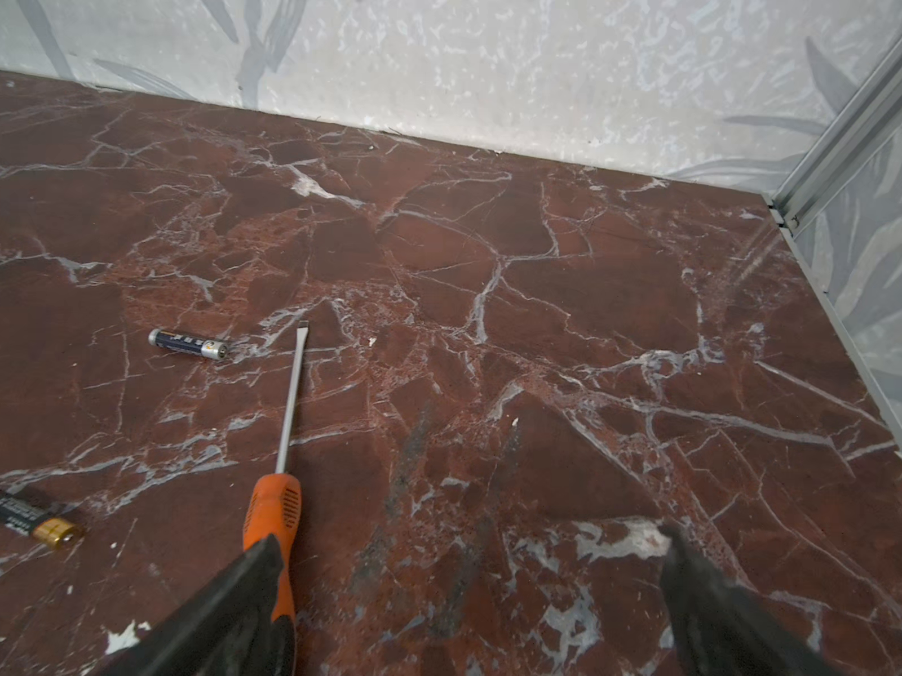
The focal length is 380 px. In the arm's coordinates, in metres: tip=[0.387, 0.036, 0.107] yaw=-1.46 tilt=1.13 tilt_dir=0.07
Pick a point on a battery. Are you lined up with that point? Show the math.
Battery: pixel (176, 341)
Going straight down, the gripper lands at: (442, 603)
Error right in the image ≈ -0.159 m
Error up in the image ≈ 0.121 m
Image right, in the arm's axes = (cos(yaw), sin(yaw)) = (cos(-1.46), sin(-1.46)) = (0.111, -0.994)
Image up, in the arm's axes = (-sin(yaw), cos(yaw)) = (0.994, 0.111)
Move = error right × image right + error up × image up = -0.159 × (0.111, -0.994) + 0.121 × (0.994, 0.111) = (0.103, 0.171) m
Goal = tip + move = (0.387, 0.036) + (0.103, 0.171) = (0.490, 0.207) m
Length of the move = √(0.103² + 0.171²) = 0.200 m
Lined up (within 0.02 m)? 0.200 ≥ 0.02, so no
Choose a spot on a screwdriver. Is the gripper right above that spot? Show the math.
Screwdriver: pixel (273, 512)
Going straight down, the gripper lands at: (442, 603)
Error right in the image ≈ -0.076 m
Error up in the image ≈ 0.031 m
Image right, in the arm's axes = (cos(yaw), sin(yaw)) = (cos(-1.46), sin(-1.46)) = (0.111, -0.994)
Image up, in the arm's axes = (-sin(yaw), cos(yaw)) = (0.994, 0.111)
Move = error right × image right + error up × image up = -0.076 × (0.111, -0.994) + 0.031 × (0.994, 0.111) = (0.022, 0.079) m
Goal = tip + move = (0.387, 0.036) + (0.022, 0.079) = (0.409, 0.115) m
Length of the move = √(0.022² + 0.079²) = 0.082 m
Lined up (within 0.02 m)? 0.082 ≥ 0.02, so no
